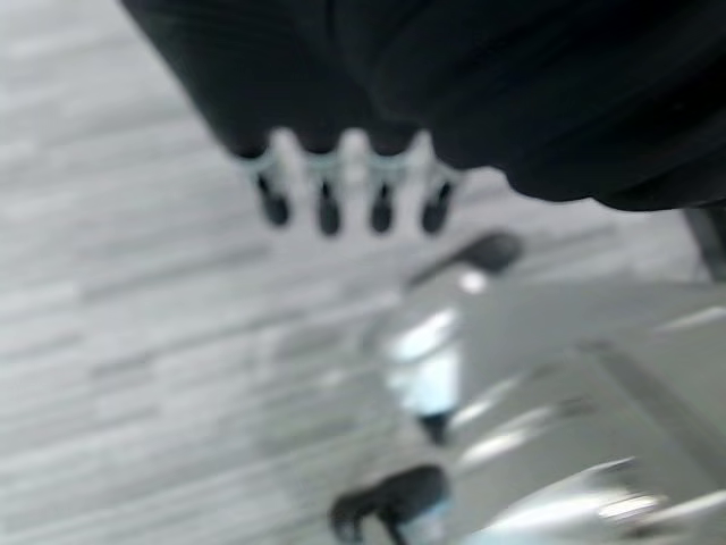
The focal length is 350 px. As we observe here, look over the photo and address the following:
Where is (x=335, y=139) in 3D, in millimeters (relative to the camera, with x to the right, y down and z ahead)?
(-12, -53, 122)

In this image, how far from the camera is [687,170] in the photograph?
0.10m

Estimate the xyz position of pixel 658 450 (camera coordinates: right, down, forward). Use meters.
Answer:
(0.181, 0.099, 0.224)

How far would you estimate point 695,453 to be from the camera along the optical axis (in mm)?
213

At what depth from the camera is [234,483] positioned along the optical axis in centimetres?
57.2

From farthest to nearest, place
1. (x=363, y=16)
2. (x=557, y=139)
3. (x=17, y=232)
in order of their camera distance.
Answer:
(x=17, y=232), (x=557, y=139), (x=363, y=16)

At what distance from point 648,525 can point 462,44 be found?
0.27 metres

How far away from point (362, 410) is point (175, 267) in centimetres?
39.7

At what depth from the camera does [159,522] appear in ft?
1.83

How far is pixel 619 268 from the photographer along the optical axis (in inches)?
26.40

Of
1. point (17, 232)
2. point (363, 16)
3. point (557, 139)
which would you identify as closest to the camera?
point (363, 16)

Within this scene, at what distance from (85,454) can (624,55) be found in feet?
2.50

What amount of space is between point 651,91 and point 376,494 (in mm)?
338

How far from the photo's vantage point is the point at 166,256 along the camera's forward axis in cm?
60.2

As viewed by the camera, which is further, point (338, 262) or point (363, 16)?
point (338, 262)

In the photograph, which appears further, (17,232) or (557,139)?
(17,232)

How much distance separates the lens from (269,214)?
164mm

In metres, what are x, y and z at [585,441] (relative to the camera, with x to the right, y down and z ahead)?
(0.149, 0.102, 0.247)

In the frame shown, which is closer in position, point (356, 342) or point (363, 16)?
point (363, 16)

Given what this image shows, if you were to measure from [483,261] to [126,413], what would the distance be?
65.0 centimetres

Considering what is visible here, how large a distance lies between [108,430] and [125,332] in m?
0.16

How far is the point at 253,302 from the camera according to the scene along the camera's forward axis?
0.60m

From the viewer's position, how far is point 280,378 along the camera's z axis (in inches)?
23.40
